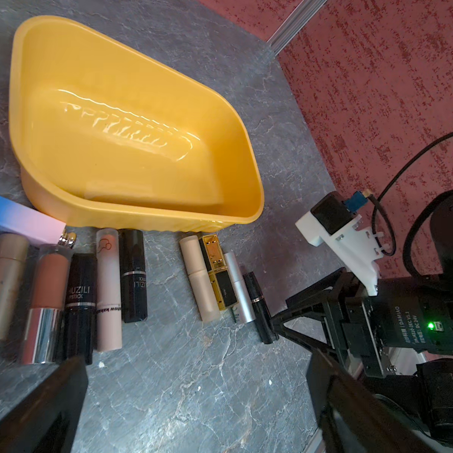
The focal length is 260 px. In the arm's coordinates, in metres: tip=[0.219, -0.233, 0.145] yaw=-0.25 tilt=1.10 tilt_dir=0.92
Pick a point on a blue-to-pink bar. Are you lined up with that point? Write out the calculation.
Blue-to-pink bar: pixel (5, 213)
Spot straight below the gripper: (88, 370)
Offset right in the picture ≈ -0.080 m
Offset up in the picture ≈ 0.092 m
Picture right, in the arm's axes = (cos(yaw), sin(yaw)) = (cos(-0.25), sin(-0.25)) = (0.969, -0.247)
Picture up, in the arm's axes = (-sin(yaw), cos(yaw)) = (0.247, 0.969)
Move = offset right × picture right + offset up × picture up = -0.080 × (0.969, -0.247) + 0.092 × (0.247, 0.969) = (-0.055, 0.109) m
New position = tip + move = (0.219, -0.233) + (-0.055, 0.109) = (0.164, -0.124) m
Length of the move = √((-0.055)² + 0.109²) = 0.122 m
Lined up (within 0.02 m)? 0.122 ≥ 0.02, so no
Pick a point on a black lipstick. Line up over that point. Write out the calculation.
Black lipstick: pixel (260, 310)
Spot straight below the gripper: (88, 370)
Offset right in the picture ≈ 0.180 m
Offset up in the picture ≈ 0.058 m
Picture right, in the arm's axes = (cos(yaw), sin(yaw)) = (cos(-0.25), sin(-0.25)) = (0.969, -0.247)
Picture up, in the arm's axes = (-sin(yaw), cos(yaw)) = (0.247, 0.969)
Move = offset right × picture right + offset up × picture up = 0.180 × (0.969, -0.247) + 0.058 × (0.247, 0.969) = (0.189, 0.012) m
New position = tip + move = (0.219, -0.233) + (0.189, 0.012) = (0.408, -0.221) m
Length of the move = √(0.189² + 0.012²) = 0.189 m
Lined up before the move (within 0.02 m)? 0.189 ≥ 0.02, so no
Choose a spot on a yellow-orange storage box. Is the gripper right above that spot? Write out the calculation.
Yellow-orange storage box: pixel (127, 157)
Spot straight below the gripper: (88, 370)
Offset right in the picture ≈ 0.001 m
Offset up in the picture ≈ 0.193 m
Picture right, in the arm's axes = (cos(yaw), sin(yaw)) = (cos(-0.25), sin(-0.25)) = (0.969, -0.247)
Picture up, in the arm's axes = (-sin(yaw), cos(yaw)) = (0.247, 0.969)
Move = offset right × picture right + offset up × picture up = 0.001 × (0.969, -0.247) + 0.193 × (0.247, 0.969) = (0.049, 0.187) m
New position = tip + move = (0.219, -0.233) + (0.049, 0.187) = (0.268, -0.046) m
Length of the move = √(0.049² + 0.187²) = 0.193 m
Lined up (within 0.02 m)? 0.193 ≥ 0.02, so no
